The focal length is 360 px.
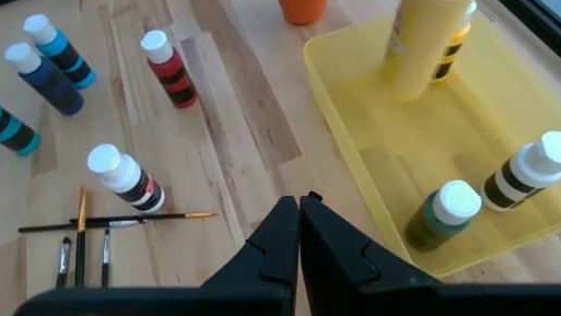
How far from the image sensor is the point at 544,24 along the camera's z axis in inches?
16.43

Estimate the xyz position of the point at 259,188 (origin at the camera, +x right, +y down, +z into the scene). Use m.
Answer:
(-0.022, 0.032, 0.373)

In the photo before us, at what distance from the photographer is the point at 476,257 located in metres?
0.324

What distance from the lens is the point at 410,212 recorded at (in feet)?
1.140

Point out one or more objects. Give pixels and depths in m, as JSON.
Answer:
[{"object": "yellow bottle", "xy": [425, 32], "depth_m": 0.274}]

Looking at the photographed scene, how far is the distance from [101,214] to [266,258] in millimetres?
365

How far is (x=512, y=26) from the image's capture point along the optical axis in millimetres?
439

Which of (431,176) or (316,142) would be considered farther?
(316,142)

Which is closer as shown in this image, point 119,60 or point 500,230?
point 500,230

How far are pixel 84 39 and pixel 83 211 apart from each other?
27.7 cm

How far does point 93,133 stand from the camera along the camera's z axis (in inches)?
16.69

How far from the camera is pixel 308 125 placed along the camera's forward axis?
0.402m

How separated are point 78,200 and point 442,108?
0.416 meters

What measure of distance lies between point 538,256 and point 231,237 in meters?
0.278

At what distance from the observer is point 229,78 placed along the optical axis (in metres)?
0.444

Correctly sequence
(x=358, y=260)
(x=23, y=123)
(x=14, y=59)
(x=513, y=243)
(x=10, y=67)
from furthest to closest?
1. (x=10, y=67)
2. (x=23, y=123)
3. (x=14, y=59)
4. (x=513, y=243)
5. (x=358, y=260)

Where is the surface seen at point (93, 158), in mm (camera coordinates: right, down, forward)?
(-157, 0, 290)

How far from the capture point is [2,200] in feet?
1.290
